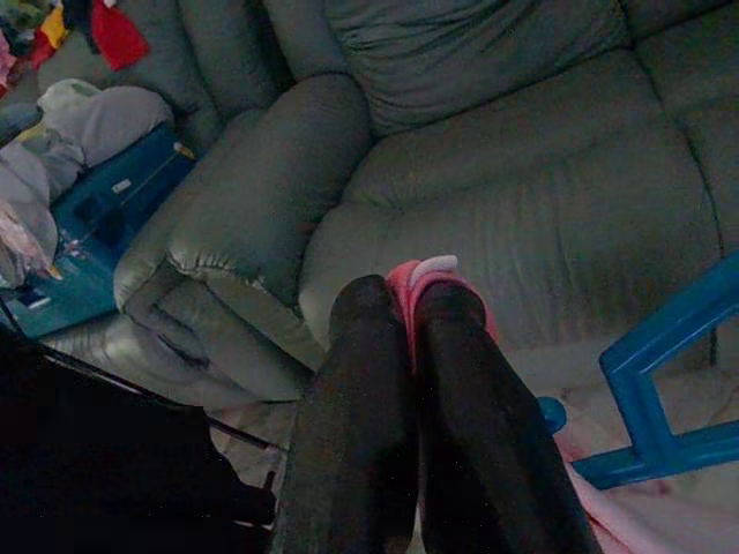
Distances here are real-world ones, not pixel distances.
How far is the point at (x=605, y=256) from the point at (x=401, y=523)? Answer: Roughly 50.2 cm
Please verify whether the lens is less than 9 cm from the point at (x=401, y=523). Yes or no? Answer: Yes
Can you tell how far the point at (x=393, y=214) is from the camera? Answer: Roughly 71.5 cm
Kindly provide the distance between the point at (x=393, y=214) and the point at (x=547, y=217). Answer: Roughly 25.1 cm
